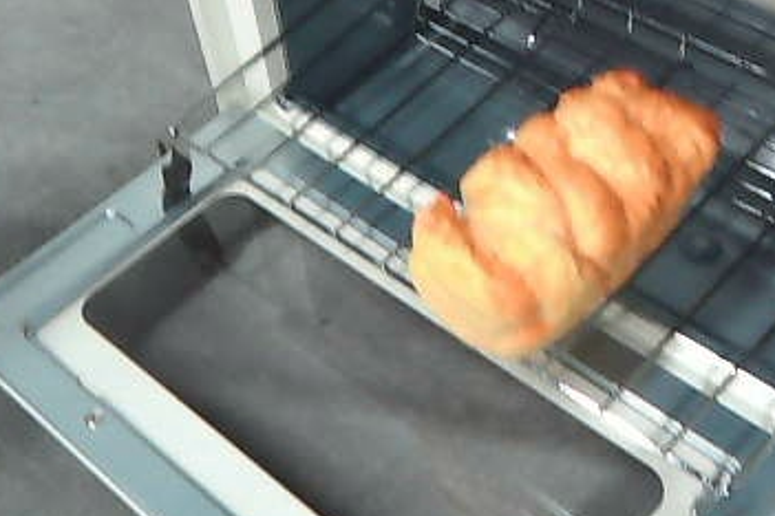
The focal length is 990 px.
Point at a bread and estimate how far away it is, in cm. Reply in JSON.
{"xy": [572, 203], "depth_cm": 30.0}
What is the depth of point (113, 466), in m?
0.368
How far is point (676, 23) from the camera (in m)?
0.444
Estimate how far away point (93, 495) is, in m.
0.398
